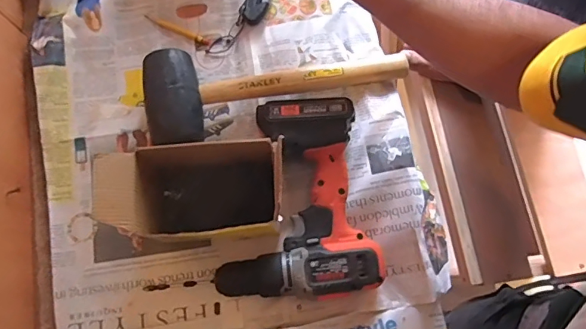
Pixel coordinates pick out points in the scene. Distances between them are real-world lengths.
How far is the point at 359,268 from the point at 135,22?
0.442 meters

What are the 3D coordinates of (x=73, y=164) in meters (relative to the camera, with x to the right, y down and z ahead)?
(-0.277, 0.000, 0.577)

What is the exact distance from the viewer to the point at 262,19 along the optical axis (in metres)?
0.633

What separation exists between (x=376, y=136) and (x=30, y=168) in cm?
43.2

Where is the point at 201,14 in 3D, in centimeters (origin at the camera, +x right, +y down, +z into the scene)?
(-12.7, -20.9, 63.6)

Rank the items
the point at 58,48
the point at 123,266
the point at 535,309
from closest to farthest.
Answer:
the point at 535,309
the point at 123,266
the point at 58,48

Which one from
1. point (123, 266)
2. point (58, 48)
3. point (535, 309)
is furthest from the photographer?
point (58, 48)

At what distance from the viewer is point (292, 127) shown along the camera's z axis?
1.722ft

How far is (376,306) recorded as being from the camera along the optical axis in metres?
0.529

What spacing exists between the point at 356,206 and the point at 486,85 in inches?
7.99

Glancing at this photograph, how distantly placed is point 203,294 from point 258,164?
0.168m

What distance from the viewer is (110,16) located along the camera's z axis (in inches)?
24.79

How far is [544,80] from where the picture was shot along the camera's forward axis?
0.305m

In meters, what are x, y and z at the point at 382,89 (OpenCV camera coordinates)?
(0.118, -0.098, 0.601)

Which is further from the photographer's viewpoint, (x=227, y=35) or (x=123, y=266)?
(x=227, y=35)

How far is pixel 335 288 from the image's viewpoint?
49.6 cm

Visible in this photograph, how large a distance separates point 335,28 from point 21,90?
0.416 m

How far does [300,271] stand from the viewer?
19.38 inches

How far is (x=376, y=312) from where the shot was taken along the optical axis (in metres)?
0.524

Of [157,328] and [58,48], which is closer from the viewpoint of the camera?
[157,328]

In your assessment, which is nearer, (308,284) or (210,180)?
(308,284)

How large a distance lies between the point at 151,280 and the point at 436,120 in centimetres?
53.3

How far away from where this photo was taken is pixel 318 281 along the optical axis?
49.4cm
